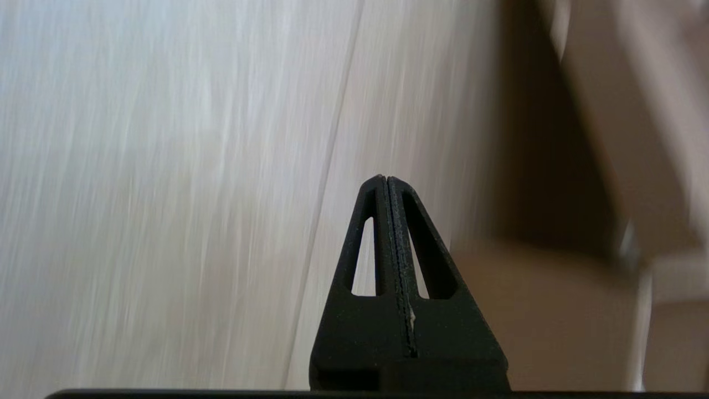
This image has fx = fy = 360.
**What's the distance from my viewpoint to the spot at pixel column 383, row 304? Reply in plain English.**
The spot at pixel column 383, row 304 lies at roughly 8.1 centimetres from the camera.

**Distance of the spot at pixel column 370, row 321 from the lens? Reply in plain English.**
The z-distance from the camera to the spot at pixel column 370, row 321 is 7.7 centimetres.

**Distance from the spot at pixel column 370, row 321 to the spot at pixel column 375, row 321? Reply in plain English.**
As the crow flies, the spot at pixel column 375, row 321 to the spot at pixel column 370, row 321 is 0.1 centimetres.

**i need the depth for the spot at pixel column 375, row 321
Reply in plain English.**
The distance between the camera and the spot at pixel column 375, row 321 comes out to 7.7 centimetres.

